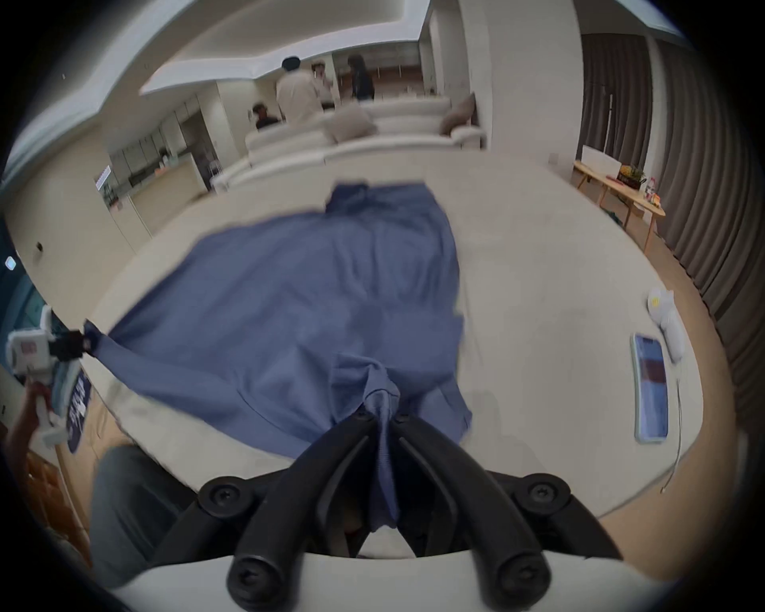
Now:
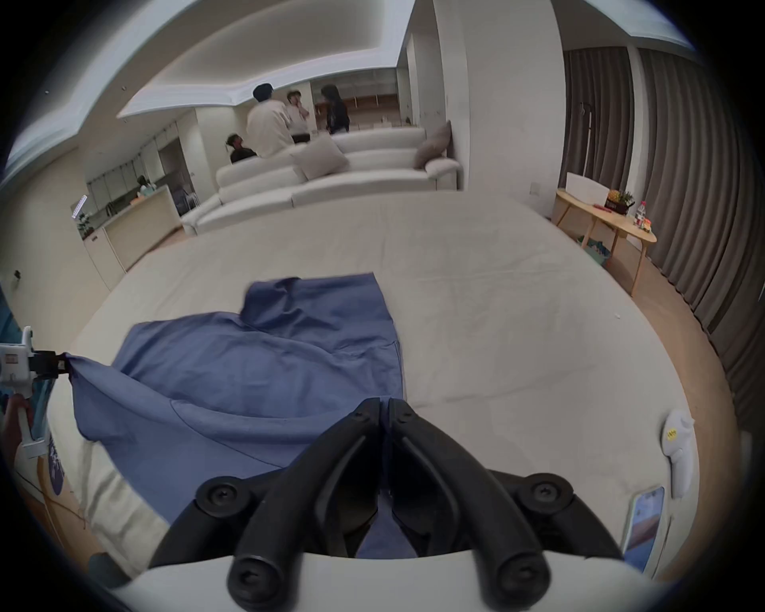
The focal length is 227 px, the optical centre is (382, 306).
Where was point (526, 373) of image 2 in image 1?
[530, 237]
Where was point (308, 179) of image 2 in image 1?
[338, 141]
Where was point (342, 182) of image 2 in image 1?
[372, 145]
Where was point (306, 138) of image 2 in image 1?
[332, 105]
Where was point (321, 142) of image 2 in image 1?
[350, 108]
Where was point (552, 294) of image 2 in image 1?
[550, 208]
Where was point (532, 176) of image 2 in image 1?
[551, 147]
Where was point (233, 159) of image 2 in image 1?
[259, 126]
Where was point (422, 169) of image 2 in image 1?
[448, 135]
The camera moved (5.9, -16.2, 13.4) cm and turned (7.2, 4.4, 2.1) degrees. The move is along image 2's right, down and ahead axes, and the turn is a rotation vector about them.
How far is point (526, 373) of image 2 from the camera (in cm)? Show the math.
Match in image 1: (530, 237)
Lens distortion: too large to triangulate
Estimated depth ≈ 22.0 cm
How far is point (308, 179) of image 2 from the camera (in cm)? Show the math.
Match in image 1: (338, 141)
Lens distortion: too large to triangulate
Estimated depth ≈ 186.8 cm
